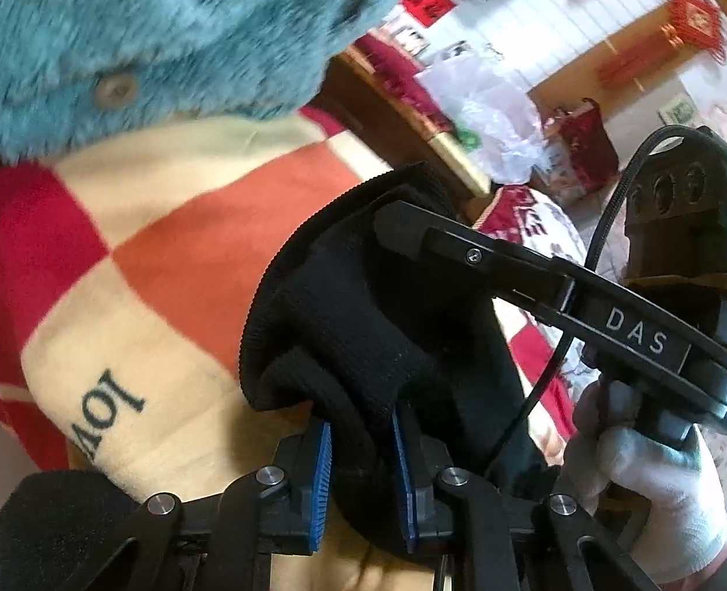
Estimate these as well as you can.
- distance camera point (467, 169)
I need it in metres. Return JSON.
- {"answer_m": 0.685}
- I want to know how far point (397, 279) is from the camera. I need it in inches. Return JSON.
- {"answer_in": 5.1}
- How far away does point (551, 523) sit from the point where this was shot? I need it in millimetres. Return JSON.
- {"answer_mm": 57}
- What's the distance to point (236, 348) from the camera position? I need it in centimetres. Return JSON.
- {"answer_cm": 17.1}
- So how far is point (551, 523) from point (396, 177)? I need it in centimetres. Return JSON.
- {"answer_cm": 12.9}
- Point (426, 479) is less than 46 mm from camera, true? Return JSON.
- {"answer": false}
